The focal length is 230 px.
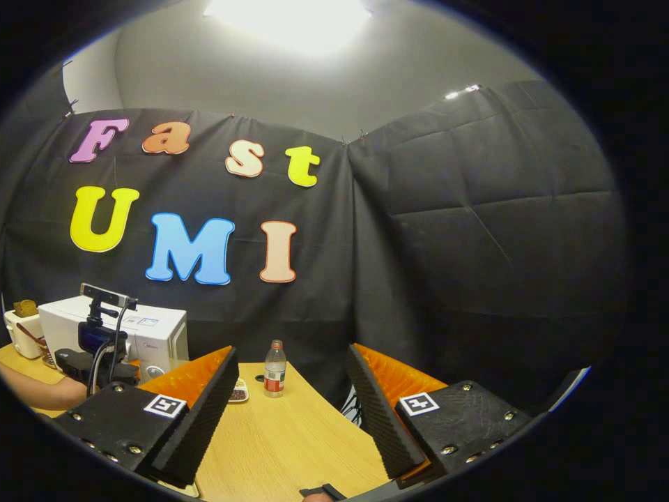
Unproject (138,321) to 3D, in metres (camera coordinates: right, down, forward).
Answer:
(-0.460, 0.195, 0.353)

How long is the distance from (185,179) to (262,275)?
56.5cm

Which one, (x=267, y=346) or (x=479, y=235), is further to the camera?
(x=267, y=346)

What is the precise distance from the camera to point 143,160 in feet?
2.009

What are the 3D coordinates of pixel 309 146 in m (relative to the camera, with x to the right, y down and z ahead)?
(-0.112, -0.642, 1.074)

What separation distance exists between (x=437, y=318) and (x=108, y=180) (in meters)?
1.433

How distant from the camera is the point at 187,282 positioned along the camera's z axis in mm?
680

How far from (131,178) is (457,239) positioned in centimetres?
125.2

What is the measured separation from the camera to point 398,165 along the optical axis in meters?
0.834

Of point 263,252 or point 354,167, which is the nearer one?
point 263,252

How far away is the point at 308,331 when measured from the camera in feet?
2.905

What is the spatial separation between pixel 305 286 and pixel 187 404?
0.865 metres

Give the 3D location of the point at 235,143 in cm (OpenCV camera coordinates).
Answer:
(-44.1, -58.9, 87.0)

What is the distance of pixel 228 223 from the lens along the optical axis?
78.9 centimetres

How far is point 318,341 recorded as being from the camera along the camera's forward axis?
899 millimetres

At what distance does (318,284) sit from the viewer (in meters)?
0.929

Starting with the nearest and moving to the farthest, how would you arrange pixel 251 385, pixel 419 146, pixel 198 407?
pixel 198 407 < pixel 251 385 < pixel 419 146

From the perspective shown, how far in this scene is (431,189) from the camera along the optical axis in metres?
0.716

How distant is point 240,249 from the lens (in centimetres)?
80.2

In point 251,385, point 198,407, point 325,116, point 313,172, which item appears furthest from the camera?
point 325,116

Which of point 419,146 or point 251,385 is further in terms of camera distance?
point 419,146

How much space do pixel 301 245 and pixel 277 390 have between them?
2.135ft

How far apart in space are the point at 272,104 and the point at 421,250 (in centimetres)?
135.3
